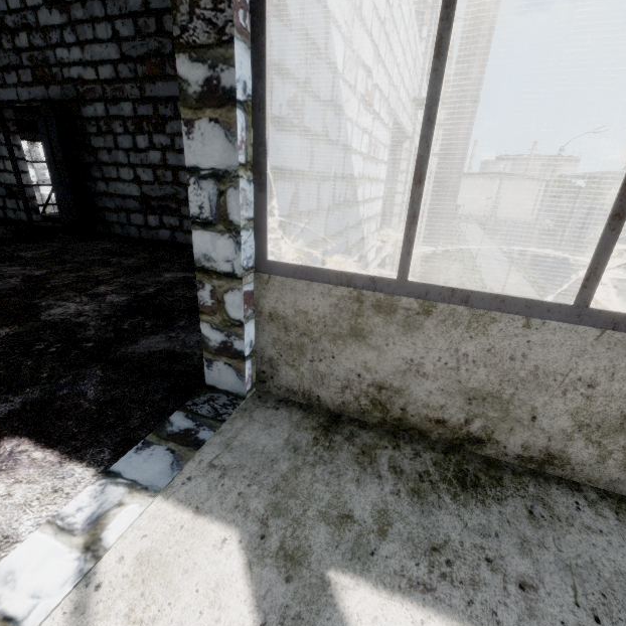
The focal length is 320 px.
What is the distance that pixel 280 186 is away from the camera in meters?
1.91

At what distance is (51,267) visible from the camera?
168 inches

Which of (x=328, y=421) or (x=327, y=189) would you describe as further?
(x=327, y=189)

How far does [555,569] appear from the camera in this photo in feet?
3.92

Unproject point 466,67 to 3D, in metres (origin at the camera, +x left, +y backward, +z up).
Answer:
(-2.92, -6.19, 4.67)

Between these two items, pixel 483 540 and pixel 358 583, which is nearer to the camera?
pixel 358 583

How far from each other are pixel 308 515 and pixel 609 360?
4.63 ft

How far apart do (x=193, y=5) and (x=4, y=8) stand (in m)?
7.34

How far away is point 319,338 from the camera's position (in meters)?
1.80

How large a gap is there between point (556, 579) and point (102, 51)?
302 inches

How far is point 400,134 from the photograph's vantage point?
690 centimetres

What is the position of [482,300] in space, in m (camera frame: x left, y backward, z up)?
(-0.75, -1.43, 0.05)

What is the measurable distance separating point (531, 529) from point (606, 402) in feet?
2.08

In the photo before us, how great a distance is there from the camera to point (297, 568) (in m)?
1.15

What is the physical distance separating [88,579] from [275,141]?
80.2 inches

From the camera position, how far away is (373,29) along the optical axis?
313 cm

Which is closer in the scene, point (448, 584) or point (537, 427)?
point (448, 584)

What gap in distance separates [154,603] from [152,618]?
4 centimetres

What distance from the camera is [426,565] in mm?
1184

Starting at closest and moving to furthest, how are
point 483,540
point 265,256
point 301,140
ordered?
point 483,540 → point 265,256 → point 301,140

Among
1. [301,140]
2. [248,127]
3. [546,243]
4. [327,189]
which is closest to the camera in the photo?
[248,127]

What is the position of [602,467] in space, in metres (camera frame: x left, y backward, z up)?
(-1.35, -1.50, -0.72)

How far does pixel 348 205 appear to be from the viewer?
3.46m
